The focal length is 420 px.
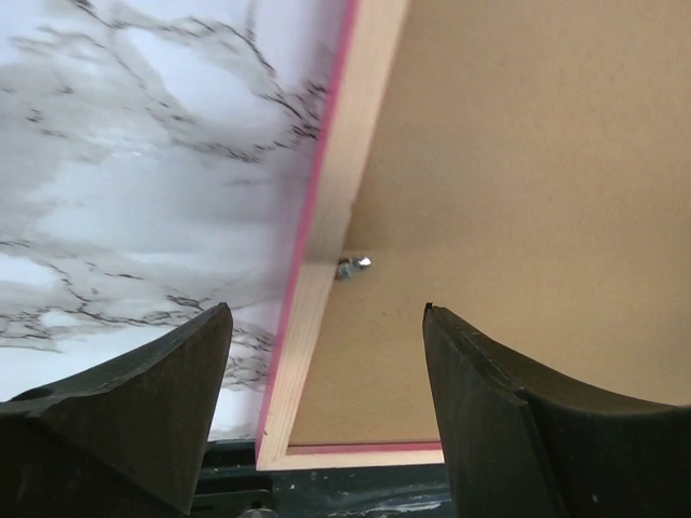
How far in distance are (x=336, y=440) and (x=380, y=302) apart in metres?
0.10

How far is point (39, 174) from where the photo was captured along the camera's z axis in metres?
0.15

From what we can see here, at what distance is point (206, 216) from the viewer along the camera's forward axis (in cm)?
16.6

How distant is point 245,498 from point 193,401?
20.1 centimetres

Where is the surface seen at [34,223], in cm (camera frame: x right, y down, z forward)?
(-11.6, -1.5, 15.5)

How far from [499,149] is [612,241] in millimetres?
88

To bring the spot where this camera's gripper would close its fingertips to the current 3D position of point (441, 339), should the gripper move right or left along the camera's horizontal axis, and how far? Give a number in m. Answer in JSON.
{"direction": "right", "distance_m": 0.034}

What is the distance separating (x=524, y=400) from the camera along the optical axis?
0.07 m

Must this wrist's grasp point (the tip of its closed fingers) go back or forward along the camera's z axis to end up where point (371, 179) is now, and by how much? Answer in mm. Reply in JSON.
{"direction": "forward", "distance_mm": 24}

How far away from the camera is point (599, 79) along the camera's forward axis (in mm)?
167

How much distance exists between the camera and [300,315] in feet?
0.64

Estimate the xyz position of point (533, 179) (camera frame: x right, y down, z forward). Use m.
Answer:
(0.082, -0.038, 0.187)

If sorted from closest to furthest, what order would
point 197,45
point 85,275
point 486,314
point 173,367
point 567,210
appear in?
point 173,367 → point 197,45 → point 85,275 → point 567,210 → point 486,314

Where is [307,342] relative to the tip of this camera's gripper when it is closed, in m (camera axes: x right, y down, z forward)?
(-0.014, 0.020, 0.059)

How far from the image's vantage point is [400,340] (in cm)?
22.5

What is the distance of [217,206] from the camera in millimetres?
165

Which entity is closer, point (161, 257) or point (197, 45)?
point (197, 45)

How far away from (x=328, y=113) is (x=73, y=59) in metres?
0.08

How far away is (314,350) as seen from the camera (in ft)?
0.71

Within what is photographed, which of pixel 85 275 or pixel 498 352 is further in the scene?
pixel 85 275

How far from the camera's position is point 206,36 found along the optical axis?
133 millimetres

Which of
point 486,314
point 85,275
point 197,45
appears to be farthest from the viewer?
point 486,314

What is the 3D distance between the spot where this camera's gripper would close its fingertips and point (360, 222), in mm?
51

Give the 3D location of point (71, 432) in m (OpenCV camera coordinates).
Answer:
(-0.041, 0.025, 0.062)

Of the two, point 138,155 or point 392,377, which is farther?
point 392,377

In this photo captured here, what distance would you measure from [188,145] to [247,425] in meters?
0.16

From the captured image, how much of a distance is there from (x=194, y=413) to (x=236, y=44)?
0.11 m
